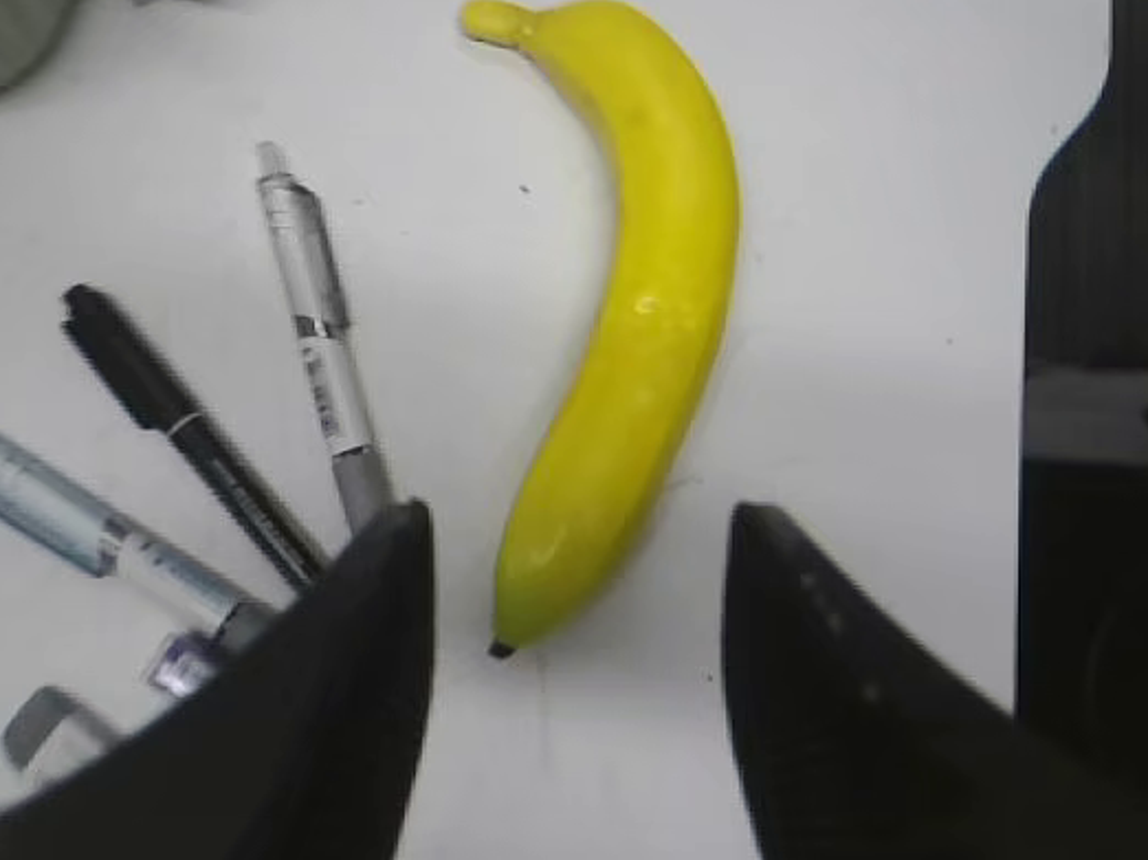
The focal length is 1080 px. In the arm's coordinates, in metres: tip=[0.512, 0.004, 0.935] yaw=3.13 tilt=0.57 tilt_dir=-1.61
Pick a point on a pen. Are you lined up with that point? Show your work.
Pen: pixel (111, 344)
Spot straight below the gripper: (556, 560)
Gap right in the picture ~ -0.119 m
Gap up in the picture ~ 0.055 m
Picture right, in the arm's axes = (cos(yaw), sin(yaw)) = (cos(3.13), sin(3.13)) = (-1.000, 0.012)
Picture up, in the arm's axes = (-sin(yaw), cos(yaw)) = (-0.012, -1.000)
Move = gap right * picture right + gap up * picture up = -0.119 * (-1.000, 0.012) + 0.055 * (-0.012, -1.000) = (0.118, -0.056) m
Target = tip + move = (0.512, 0.004) + (0.118, -0.056) = (0.630, -0.052) m
Distance to move = sqrt(0.118**2 + (-0.056)**2) = 0.131 m
Lined up (within 0.02 m)? 0.131 >= 0.02, so no
